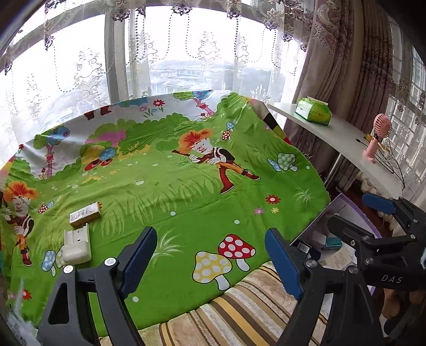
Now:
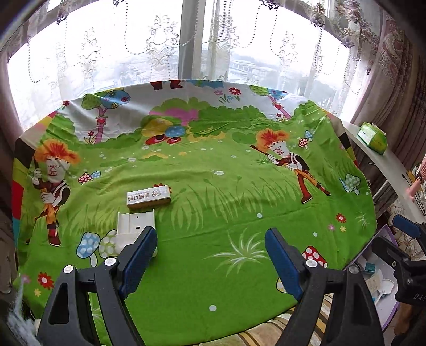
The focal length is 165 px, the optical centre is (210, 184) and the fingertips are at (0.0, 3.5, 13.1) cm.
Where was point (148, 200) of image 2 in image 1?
[83, 217]
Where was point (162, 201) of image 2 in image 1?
[93, 216]
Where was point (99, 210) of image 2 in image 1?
[54, 232]
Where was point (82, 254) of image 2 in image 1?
[46, 268]
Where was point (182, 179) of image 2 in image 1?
[110, 194]
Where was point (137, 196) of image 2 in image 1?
[76, 215]
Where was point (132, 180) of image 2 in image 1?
[75, 203]
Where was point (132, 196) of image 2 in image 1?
[73, 216]
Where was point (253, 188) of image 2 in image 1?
[169, 190]
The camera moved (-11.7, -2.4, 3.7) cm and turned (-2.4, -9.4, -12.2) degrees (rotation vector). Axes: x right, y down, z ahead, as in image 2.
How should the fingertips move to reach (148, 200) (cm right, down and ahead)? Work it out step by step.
Match in image 1: (83, 217)
Lens distortion: too large to triangulate
Depth by eye ≈ 26.5 cm
Right of the camera ≈ -10.4 cm
Down from the camera ≈ 2.8 cm
From the fingertips = (right, down, depth) - fingertips = (-10.4, 2.8, 26.5) - (0.0, 3.5, 13.1) = (-10.4, -0.7, 13.4) cm
Between the fingers? no
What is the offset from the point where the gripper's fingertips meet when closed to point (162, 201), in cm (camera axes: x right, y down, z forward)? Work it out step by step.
Match in image 1: (93, 216)
Lens distortion: too large to triangulate
Depth by eye ≈ 27.6 cm
Right of the camera ≈ -8.2 cm
Down from the camera ≈ 3.0 cm
From the fingertips = (right, down, depth) - fingertips = (-8.2, 3.0, 27.6) - (0.0, 3.5, 13.1) = (-8.2, -0.5, 14.5) cm
Between the fingers? no
